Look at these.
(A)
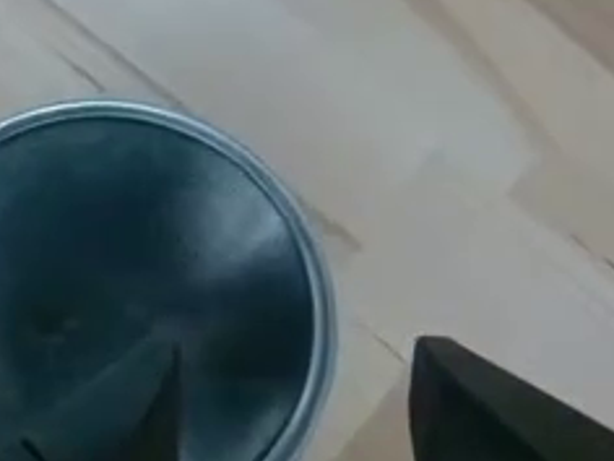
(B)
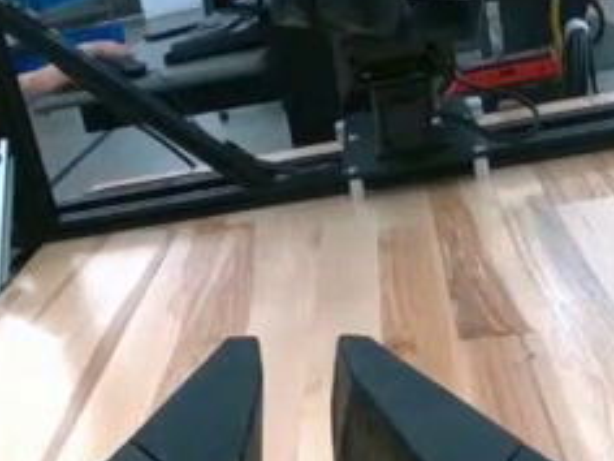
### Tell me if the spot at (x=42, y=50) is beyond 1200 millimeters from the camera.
No

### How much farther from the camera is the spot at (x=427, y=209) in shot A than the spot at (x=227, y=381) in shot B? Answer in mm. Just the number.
140

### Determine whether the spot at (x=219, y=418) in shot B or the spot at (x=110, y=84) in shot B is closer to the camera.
spot at (x=219, y=418) in shot B

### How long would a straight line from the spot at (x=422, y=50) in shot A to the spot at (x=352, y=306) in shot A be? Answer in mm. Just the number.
70

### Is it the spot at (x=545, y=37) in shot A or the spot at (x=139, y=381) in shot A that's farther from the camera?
spot at (x=545, y=37) in shot A

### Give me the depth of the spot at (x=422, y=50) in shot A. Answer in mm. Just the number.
226

